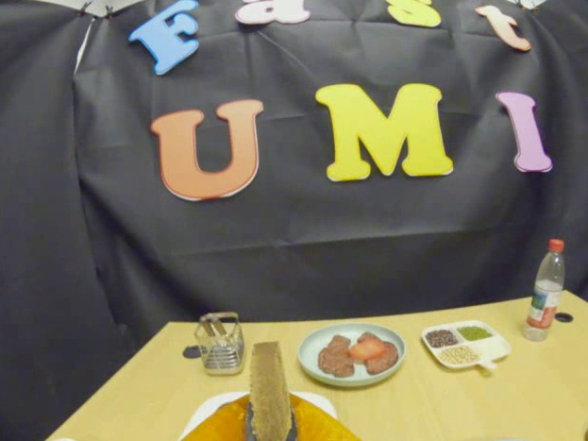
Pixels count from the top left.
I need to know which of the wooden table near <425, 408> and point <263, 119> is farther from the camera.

point <263, 119>

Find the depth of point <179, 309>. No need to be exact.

85 cm

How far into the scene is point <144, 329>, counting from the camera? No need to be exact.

83 cm

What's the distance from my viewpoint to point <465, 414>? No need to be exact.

30 cm

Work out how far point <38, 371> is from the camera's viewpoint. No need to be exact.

46 cm

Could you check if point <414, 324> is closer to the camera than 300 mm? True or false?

false

